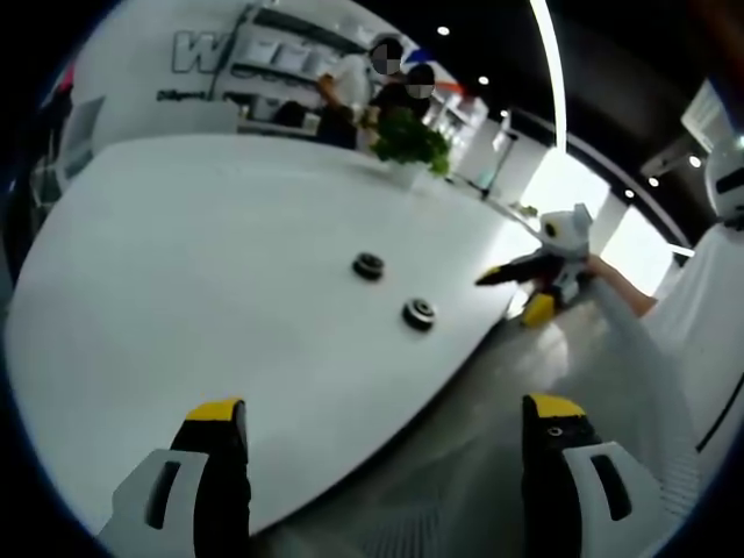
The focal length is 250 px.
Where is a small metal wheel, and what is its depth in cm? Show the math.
Location: (420, 314)
Edge pixels: (407, 302), (430, 325)
Size in the image = sqrt((430 - 407)^2 + (325 - 302)^2) = 33 px
Physical size ≈ 3.9 cm
Distance = focal length * physical size / size in the image = 250 * 3.9 / 33 = 29.5 cm
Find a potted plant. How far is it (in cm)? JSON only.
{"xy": [409, 144], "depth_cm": 80.0}
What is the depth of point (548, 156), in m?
3.67
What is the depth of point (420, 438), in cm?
18.3
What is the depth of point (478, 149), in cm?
433.9
